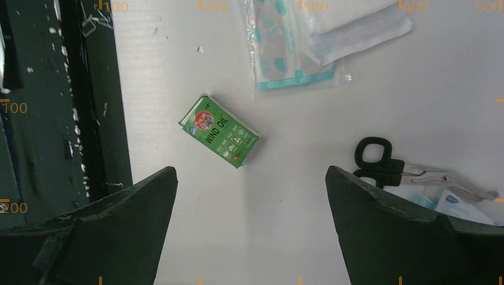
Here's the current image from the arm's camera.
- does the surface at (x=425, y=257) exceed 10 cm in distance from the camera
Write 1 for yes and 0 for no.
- 0
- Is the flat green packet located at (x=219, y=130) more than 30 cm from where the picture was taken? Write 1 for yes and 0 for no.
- 0
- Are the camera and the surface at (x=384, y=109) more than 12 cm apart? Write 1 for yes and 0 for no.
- 1
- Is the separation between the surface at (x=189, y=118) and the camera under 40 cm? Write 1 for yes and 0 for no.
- 1
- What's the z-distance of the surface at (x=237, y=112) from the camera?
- 22.5 cm
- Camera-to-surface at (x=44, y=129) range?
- 22.0 cm
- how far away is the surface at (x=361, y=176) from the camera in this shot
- 23.7 cm
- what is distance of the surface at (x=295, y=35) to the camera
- 20.6 cm
